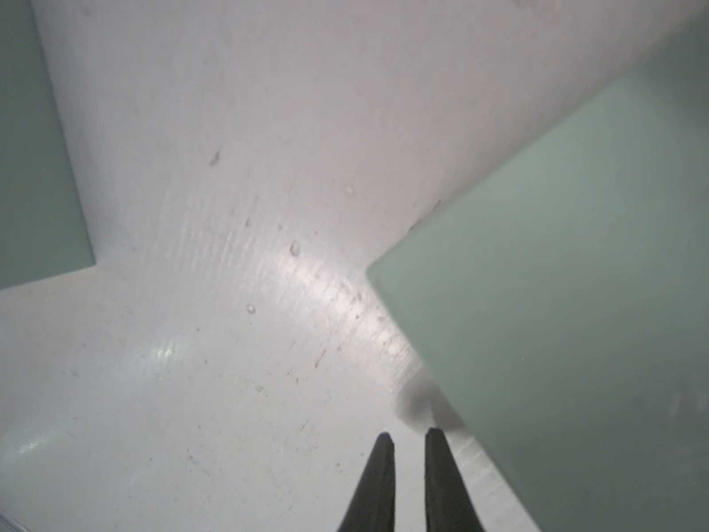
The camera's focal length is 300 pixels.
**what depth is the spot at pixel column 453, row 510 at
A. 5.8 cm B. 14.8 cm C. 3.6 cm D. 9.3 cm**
A

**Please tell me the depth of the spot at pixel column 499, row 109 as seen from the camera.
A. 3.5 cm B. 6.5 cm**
B

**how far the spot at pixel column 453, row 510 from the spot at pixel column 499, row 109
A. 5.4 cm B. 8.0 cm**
B

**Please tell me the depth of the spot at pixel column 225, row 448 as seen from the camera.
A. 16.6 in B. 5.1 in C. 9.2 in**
B

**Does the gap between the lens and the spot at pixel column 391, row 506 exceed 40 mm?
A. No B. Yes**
B

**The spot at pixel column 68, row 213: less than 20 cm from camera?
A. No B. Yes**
B

